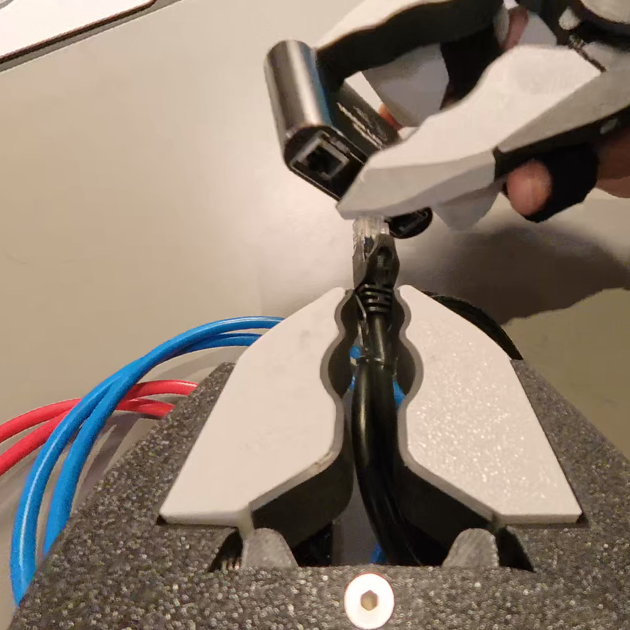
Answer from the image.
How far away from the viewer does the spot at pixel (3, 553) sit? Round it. 6 inches
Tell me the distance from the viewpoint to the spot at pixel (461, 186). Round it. 5 inches
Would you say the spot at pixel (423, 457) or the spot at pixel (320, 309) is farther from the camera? the spot at pixel (320, 309)
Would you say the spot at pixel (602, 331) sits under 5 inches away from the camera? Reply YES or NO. NO
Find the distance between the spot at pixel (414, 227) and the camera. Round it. 7 inches
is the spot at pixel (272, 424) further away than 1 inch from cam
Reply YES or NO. YES
